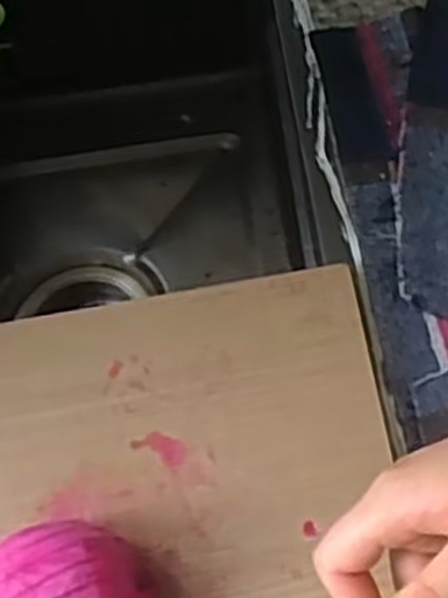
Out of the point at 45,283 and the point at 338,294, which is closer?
the point at 338,294

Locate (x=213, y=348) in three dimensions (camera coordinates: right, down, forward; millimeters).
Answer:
(-4, 23, 464)

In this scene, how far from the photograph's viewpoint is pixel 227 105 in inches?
31.55

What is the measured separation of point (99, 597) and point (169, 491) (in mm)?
68

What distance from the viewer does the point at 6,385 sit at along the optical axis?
0.469 meters

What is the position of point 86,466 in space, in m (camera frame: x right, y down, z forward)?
(-0.061, 0.074, 0.445)

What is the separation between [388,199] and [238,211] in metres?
0.275

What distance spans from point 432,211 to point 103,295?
363 mm

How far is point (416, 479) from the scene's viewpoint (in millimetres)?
324

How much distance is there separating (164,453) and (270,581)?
0.246ft

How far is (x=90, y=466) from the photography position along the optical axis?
445 mm

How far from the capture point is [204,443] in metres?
0.444

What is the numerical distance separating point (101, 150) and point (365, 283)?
38.1 cm

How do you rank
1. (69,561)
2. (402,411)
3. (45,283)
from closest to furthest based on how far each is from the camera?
(69,561), (402,411), (45,283)

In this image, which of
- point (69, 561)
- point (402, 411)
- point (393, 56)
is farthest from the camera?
point (393, 56)

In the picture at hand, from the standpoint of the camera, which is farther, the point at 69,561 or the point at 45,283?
the point at 45,283

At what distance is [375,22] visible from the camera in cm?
56.1

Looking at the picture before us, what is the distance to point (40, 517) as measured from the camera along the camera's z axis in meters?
0.436

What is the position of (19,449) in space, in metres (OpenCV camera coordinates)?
(-0.092, 0.067, 0.454)

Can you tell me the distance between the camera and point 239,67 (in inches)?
31.49

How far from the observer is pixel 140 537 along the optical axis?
1.404 ft

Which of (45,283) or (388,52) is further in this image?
(45,283)

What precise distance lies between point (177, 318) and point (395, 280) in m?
0.112
